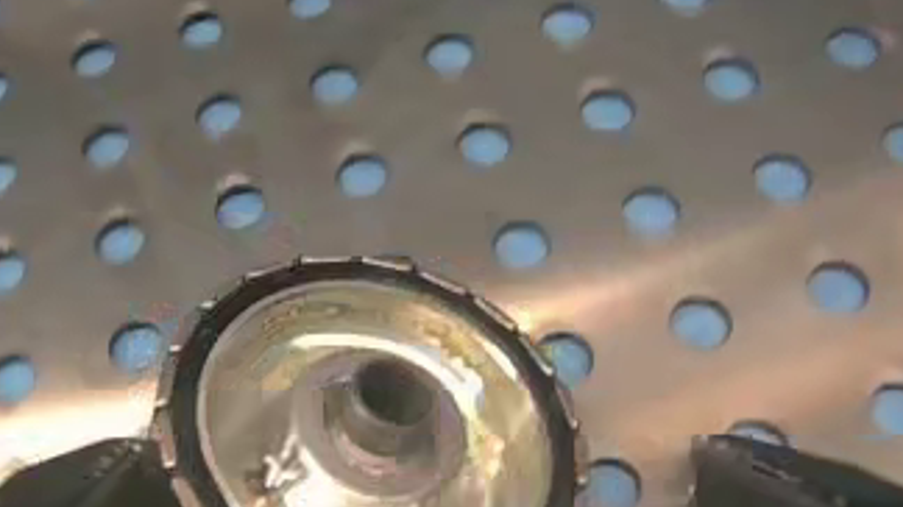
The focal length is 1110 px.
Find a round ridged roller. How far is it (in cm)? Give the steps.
Pixel: (366, 435)
Edges: (171, 485), (575, 499)
Size in the image = sqrt((575 - 171)**2 + (499 - 485)**2) = 404 px
True size ~ 3.4 cm
Distance from the camera = focal length * true size / size in the image = 1110 * 3.4 / 404 = 9.3 cm
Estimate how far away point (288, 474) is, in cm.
9.4
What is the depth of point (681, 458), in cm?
11.6
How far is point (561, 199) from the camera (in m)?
0.13
